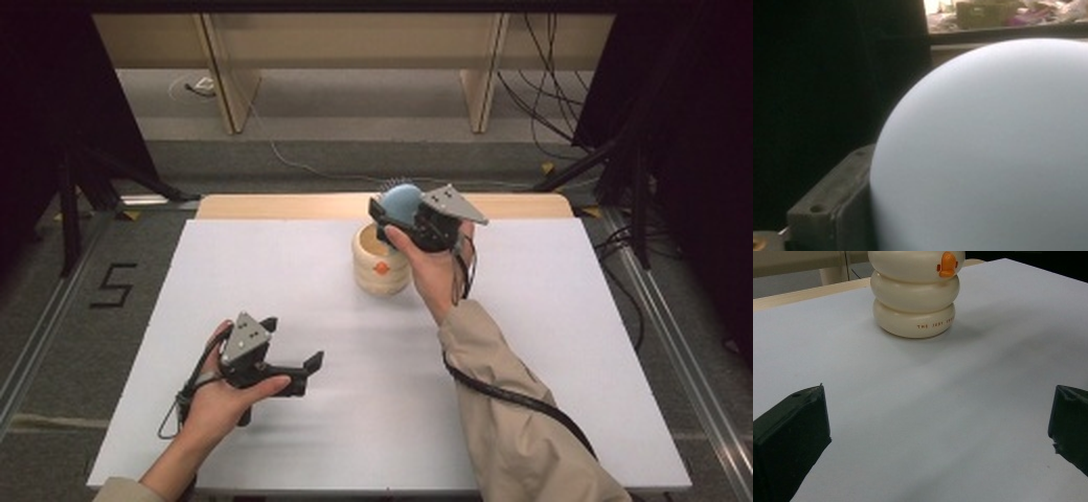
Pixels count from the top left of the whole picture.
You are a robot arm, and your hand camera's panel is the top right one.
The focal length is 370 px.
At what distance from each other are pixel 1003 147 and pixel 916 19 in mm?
1377

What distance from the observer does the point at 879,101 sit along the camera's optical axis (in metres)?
1.475

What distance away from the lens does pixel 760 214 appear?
4.412 ft

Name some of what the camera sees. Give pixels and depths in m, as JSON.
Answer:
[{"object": "blue dome-shaped cap", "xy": [1058, 189], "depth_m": 0.060}]

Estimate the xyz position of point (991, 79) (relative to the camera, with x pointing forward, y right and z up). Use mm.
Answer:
(72, 14, 9)

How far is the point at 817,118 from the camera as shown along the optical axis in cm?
142.4

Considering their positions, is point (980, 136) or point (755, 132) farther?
point (755, 132)

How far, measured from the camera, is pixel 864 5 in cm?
136.4

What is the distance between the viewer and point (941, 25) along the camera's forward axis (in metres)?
1.989

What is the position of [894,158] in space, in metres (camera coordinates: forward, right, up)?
(0.078, -0.005, -0.007)

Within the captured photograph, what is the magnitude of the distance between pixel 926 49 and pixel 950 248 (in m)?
1.326

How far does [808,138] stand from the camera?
4.643 ft

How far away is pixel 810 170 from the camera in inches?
56.57

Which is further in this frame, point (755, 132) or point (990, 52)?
point (755, 132)

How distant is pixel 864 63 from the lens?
1408mm

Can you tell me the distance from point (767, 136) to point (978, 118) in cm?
136.2

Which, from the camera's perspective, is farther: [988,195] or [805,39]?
[805,39]
